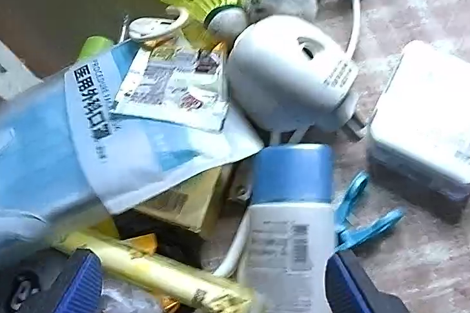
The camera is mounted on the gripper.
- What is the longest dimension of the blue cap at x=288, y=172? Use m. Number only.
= 0.041
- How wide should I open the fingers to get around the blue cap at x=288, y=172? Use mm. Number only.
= 29
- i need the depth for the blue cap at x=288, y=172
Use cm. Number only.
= 19.6
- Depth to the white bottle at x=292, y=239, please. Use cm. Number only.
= 18.7
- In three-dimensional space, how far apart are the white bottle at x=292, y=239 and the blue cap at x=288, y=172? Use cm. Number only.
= 3.3
